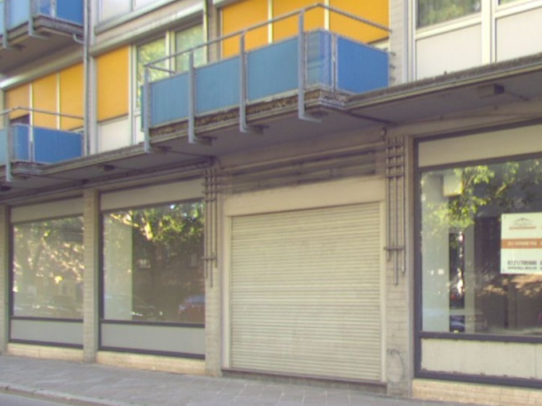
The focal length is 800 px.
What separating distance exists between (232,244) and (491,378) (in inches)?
208

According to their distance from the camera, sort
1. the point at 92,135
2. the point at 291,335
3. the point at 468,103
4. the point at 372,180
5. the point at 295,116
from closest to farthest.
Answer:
the point at 468,103, the point at 295,116, the point at 372,180, the point at 291,335, the point at 92,135

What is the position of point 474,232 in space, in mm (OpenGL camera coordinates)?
(3102, -429, -11845)

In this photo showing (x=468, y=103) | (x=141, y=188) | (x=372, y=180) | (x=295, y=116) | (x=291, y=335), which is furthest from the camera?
(x=141, y=188)

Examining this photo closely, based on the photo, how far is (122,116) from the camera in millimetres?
15877

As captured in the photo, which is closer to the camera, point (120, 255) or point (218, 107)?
point (218, 107)

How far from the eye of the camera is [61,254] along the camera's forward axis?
20.2 m

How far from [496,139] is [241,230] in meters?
4.94

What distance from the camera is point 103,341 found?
16012mm

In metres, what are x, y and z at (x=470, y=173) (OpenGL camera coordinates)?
(2.64, 0.39, -10.35)

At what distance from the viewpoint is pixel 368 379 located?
10723 millimetres

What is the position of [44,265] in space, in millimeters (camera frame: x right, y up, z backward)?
(-5352, -1483, -19856)

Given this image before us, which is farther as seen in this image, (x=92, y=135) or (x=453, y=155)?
(x=92, y=135)

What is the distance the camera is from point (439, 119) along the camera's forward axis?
32.8ft

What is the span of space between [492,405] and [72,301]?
13.4 m

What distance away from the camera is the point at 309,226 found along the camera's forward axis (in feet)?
38.9

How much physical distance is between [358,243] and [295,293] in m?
1.45

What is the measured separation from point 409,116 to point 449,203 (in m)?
1.44

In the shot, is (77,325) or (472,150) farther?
(77,325)

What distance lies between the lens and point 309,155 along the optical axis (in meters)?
11.9

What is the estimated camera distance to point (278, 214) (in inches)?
487

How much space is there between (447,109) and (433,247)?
185 cm

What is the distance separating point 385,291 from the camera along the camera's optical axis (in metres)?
10.6
